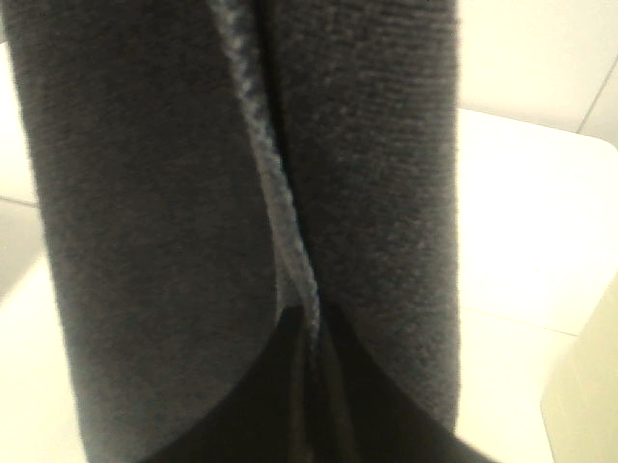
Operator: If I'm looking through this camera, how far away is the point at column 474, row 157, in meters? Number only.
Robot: 0.743
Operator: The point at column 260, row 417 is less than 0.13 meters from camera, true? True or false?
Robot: True.
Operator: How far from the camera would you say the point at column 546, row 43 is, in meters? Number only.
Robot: 0.785
